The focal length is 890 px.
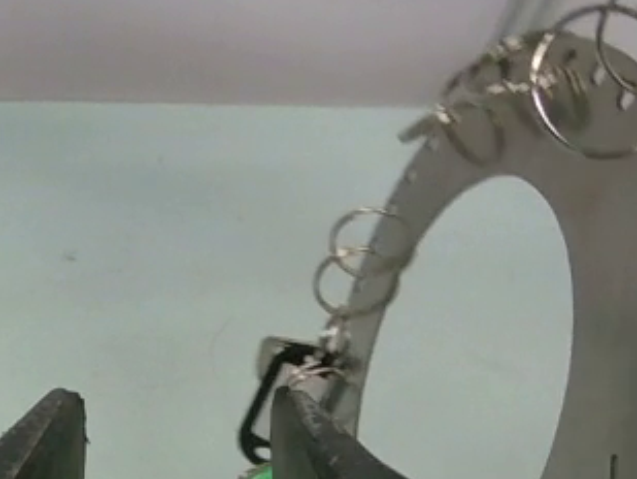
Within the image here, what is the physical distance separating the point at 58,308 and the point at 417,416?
0.217m

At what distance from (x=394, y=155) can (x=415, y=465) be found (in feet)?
1.024

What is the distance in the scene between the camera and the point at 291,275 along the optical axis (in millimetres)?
586

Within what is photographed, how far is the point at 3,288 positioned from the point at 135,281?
0.264ft

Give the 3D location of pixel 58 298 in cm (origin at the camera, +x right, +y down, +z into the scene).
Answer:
(-15.2, 3.4, 50.3)

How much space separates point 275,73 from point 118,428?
1.491 feet

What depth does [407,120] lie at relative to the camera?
0.796 meters

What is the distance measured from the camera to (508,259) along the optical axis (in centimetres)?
67.7

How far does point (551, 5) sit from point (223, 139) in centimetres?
35.7

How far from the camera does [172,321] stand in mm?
519

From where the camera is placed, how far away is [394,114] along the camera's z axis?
31.37 inches

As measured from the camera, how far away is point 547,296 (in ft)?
2.147

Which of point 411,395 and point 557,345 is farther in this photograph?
point 557,345

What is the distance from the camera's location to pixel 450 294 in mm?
624

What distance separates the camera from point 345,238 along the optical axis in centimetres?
63.3

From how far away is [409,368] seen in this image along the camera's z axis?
1.816 feet

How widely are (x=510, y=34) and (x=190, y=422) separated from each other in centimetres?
56.6

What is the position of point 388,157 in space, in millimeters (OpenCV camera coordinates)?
(53, -64, 738)

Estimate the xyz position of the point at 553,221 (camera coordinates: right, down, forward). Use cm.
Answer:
(18.0, -1.2, 73.6)
